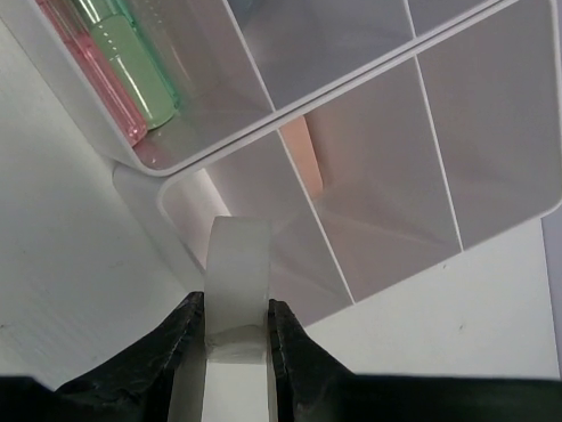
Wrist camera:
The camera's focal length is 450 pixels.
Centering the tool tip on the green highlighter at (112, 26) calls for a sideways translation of 0.057 meters left.
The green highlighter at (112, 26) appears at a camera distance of 0.192 meters.
